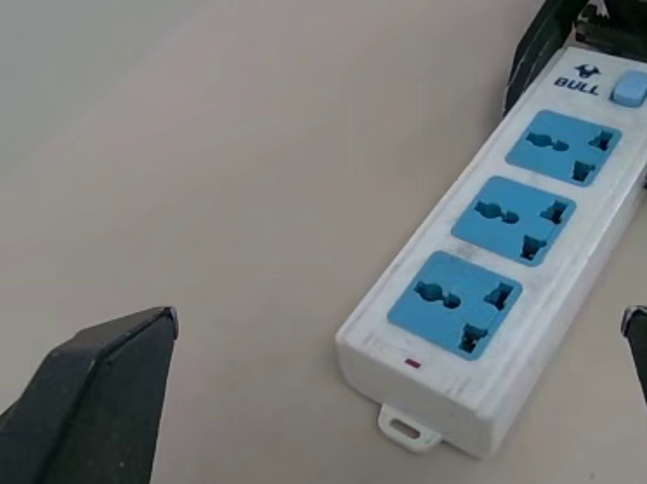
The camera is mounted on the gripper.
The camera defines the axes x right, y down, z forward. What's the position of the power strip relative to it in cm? (3.9, 1.7, 21.9)
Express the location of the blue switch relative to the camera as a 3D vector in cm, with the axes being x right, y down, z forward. (11.9, -7.6, 26.6)
